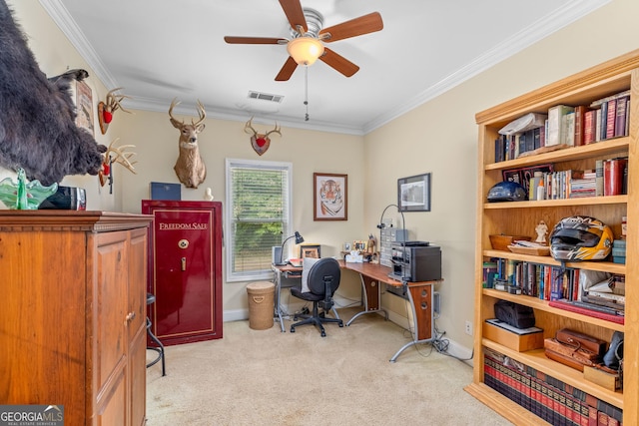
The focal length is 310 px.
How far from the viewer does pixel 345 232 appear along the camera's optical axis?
462cm

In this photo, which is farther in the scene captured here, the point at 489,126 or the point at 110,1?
the point at 489,126

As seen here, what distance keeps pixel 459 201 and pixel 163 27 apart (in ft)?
9.44

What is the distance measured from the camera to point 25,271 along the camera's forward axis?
3.29ft

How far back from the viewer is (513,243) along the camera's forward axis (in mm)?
2275

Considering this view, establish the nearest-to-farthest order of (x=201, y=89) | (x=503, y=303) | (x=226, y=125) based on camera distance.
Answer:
1. (x=503, y=303)
2. (x=201, y=89)
3. (x=226, y=125)

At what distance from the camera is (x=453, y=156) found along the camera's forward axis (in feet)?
9.96

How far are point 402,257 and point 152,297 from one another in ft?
7.69

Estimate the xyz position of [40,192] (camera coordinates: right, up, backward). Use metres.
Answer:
(-1.09, 0.08, -1.20)

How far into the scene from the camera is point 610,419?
5.51 ft

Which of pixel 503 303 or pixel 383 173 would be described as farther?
pixel 383 173

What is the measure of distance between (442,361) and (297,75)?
306 centimetres

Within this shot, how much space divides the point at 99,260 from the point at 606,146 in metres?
2.48

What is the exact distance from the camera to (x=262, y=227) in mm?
4227

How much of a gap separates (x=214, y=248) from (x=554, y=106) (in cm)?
329

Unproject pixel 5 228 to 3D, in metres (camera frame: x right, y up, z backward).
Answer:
(-1.01, -0.05, -0.99)

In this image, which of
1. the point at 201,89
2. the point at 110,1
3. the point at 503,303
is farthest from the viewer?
the point at 201,89

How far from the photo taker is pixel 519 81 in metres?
2.44

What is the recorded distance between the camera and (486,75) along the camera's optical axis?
2703 mm

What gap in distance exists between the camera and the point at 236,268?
4.07 metres

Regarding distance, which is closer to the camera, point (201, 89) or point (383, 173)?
point (201, 89)

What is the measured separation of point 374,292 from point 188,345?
2.37m

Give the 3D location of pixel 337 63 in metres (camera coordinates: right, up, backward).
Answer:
(0.13, 1.09, -2.23)
